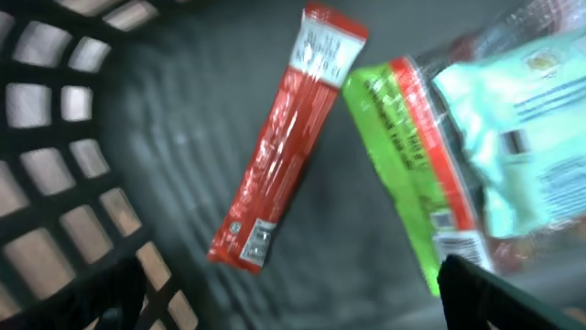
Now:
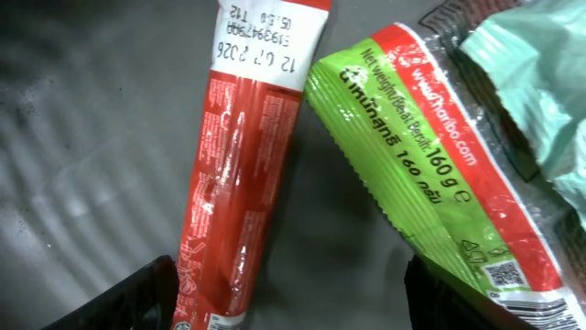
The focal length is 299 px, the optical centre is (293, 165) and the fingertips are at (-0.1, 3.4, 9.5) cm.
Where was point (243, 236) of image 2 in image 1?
[288, 170]
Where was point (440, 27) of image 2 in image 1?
[430, 63]
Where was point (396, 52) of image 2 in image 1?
[399, 74]
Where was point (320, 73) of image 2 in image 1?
[353, 79]
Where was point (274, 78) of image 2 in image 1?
[326, 77]
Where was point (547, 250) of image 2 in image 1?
[467, 206]
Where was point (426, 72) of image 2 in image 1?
[415, 89]
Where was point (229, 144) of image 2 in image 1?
[291, 112]
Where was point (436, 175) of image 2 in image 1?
[411, 151]
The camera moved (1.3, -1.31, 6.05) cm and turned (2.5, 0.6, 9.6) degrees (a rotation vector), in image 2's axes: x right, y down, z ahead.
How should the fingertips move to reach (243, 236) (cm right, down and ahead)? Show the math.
Match in image 1: (288, 170)
Lens distortion: small
Corrected for the turn = (288, 170) rotated by (-2.5, -0.6, -9.6) degrees = (287, 184)
Parallax in y = 184 - 236 = -52 px
Pixels from centre = 184 - 165 = 19 px
Depth = (focal length · move down - pixels from centre · move ahead) / parallax = (299 · (-1.31) - 19 · 6.05) / (-52) = (-391.69 - 114.95) / (-52) = -506.64 / (-52) = 9.7 cm
Right of the camera = (x - centre x) · depth / focal length = (243 - 293) · 9.7 / 299 = -1.6 cm
Down from the camera = (y - centre y) · depth / focal length = (236 - 165) · 9.7 / 299 = 2.3 cm
From the fingertips = (right, down, depth) - fingertips = (-1.6, 2.3, 9.7) - (-0.1, 3.4, 9.5) = (-1.5, -1.1, 0.2) cm
If I closed now, would that point be between the fingertips? maybe
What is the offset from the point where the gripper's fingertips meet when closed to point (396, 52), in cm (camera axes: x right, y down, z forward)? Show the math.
Match in image 1: (399, 74)
Lens distortion: small
Corrected for the turn = (399, 74) rotated by (-2.5, -0.6, -9.6) degrees = (379, 73)
Parallax in y = 73 - 52 = 21 px
Pixels from centre = 73 - 165 = -92 px
Depth = (focal length · move down - pixels from centre · move ahead) / parallax = (299 · (-1.31) - (-92) · 6.05) / 21 = (-391.69 - (-556.6)) / 21 = 164.91 / 21 = 7.9 cm
Right of the camera = (x - centre x) · depth / focal length = (396 - 293) · 7.9 / 299 = 2.7 cm
Down from the camera = (y - centre y) · depth / focal length = (52 - 165) · 7.9 / 299 = -3.0 cm
From the fingertips = (right, down, depth) - fingertips = (2.7, -3.0, 7.9) - (-0.1, 3.4, 9.5) = (2.8, -6.4, -1.6) cm
If I closed now, would that point be between the fingertips? no
